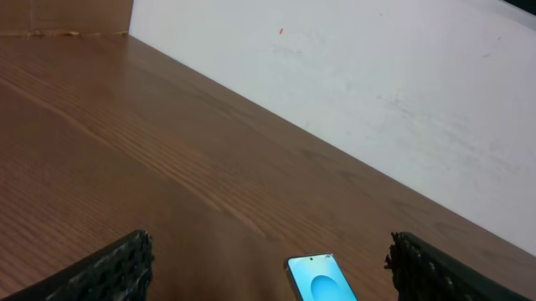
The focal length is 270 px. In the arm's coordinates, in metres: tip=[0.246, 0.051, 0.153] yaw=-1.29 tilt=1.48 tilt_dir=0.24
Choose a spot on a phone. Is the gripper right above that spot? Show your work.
Phone: at (316, 278)
Going straight down, the gripper lands: below the image
Offset right in the image ≈ 0.126 m
Offset up in the image ≈ 0.115 m
Image right, in the arm's axes = (cos(yaw), sin(yaw)) = (cos(-1.29), sin(-1.29)) = (0.277, -0.961)
Image up, in the arm's axes = (-sin(yaw), cos(yaw)) = (0.961, 0.277)
Move = offset right × image right + offset up × image up = 0.126 × (0.277, -0.961) + 0.115 × (0.961, 0.277) = (0.145, -0.089) m
Goal = tip + move = (0.246, 0.051) + (0.145, -0.089) = (0.391, -0.038) m
Distance to move = √(0.145² + (-0.089)²) = 0.170 m
Lined up (within 0.02 m)? 0.170 ≥ 0.02, so no
